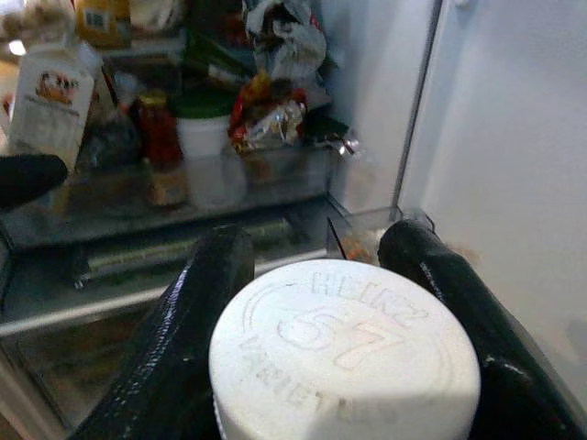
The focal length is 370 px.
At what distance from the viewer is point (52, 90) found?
0.414m

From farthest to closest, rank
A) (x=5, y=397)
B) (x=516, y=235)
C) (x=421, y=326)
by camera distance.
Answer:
(x=5, y=397), (x=516, y=235), (x=421, y=326)

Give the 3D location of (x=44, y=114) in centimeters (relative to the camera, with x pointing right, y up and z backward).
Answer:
(-28.7, 11.7, -42.4)

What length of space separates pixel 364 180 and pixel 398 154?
0.301 feet

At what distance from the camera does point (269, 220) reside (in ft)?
2.000

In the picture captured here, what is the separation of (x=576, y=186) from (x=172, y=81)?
1.546 feet

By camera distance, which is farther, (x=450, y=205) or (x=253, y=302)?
(x=450, y=205)

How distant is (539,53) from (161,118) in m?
0.417

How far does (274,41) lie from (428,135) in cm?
25.5

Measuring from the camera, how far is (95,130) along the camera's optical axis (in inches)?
18.22

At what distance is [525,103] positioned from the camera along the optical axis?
29.9 centimetres

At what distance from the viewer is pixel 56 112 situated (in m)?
0.426

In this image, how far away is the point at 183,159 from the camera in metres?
0.528

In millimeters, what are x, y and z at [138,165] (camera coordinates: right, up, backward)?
(-209, 68, -499)

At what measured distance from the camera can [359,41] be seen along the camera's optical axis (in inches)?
19.25

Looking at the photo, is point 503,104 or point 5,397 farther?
point 5,397

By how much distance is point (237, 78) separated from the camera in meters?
0.530
